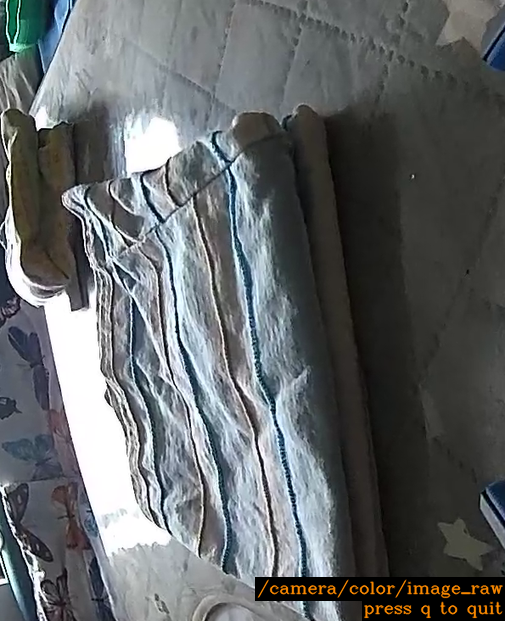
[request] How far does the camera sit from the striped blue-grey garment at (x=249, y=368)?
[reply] 23.8 centimeters
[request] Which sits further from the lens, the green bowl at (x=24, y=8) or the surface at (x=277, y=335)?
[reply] the green bowl at (x=24, y=8)
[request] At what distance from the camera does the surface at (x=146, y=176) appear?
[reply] 26.0 centimeters
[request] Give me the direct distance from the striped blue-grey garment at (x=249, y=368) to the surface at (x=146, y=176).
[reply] 9.2 centimeters
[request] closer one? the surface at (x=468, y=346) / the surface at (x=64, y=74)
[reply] the surface at (x=468, y=346)
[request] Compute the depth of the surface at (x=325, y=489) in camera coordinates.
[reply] 21.3 centimeters
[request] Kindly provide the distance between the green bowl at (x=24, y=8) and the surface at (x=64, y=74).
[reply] 139.0 centimeters
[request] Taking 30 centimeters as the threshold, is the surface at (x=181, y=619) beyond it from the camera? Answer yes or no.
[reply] yes
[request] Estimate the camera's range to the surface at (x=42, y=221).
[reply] 49.8 centimeters
